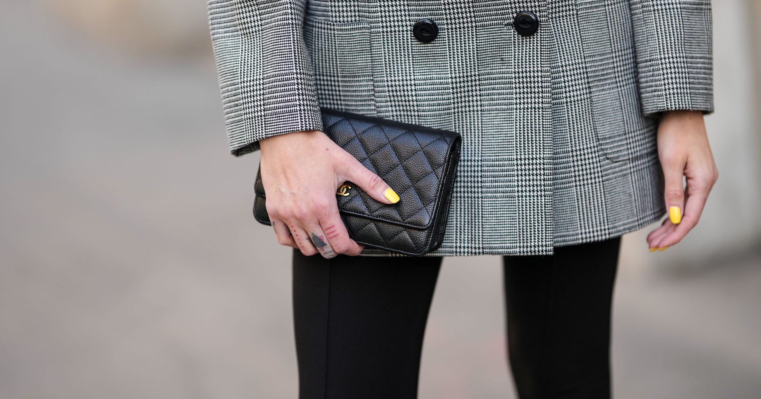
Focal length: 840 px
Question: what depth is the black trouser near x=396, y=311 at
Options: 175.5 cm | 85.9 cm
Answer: 85.9 cm

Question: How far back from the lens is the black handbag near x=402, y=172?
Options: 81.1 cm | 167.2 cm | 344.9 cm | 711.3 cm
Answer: 81.1 cm

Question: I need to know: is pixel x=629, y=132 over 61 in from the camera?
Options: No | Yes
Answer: No

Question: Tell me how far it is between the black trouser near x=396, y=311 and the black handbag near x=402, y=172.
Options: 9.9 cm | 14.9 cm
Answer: 14.9 cm

